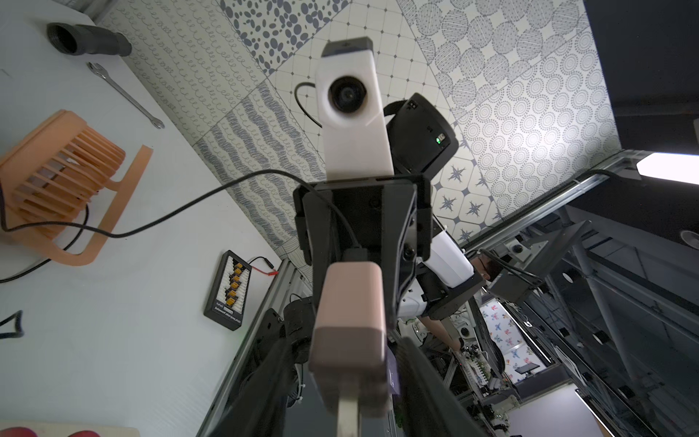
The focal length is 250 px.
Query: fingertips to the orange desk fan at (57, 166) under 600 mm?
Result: yes
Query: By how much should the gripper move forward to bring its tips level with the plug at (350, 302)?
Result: About 0.6 cm along the axis.
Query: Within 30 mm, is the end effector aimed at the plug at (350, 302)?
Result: yes
